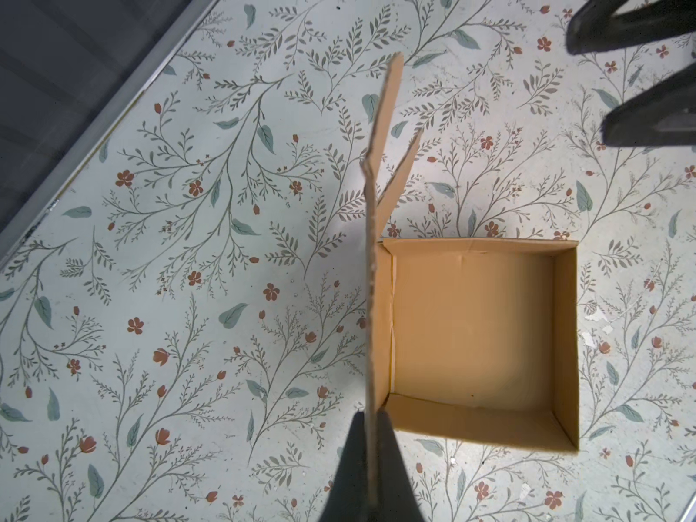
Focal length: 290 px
Q1. Estimate how far from the lens the spot at 143,97 is. In centimeters, please.
A1. ~33.5 cm

Q2. How much further from the camera does the spot at 179,492 appear to be than the spot at 502,376? In centimeters, please.
A2. ~4.5 cm

Q3. What depth does the camera see the spot at 427,396 at? In centimeters, please.
A3. ~27.3 cm

Q4. Find the distance between the spot at 322,332 and the camera. In centimeters, please.
A4. ~30.7 cm

Q5. How far is it from the spot at 322,332 over to the spot at 502,376? In centimeters, please.
A5. ~17.8 cm

Q6. Let me know the depth of the spot at 611,496. In centimeters, please.
A6. ~27.9 cm

Q7. how far away is the spot at 450,315 from the camera in this shot
In centimeters, please.
A7. ~27.4 cm

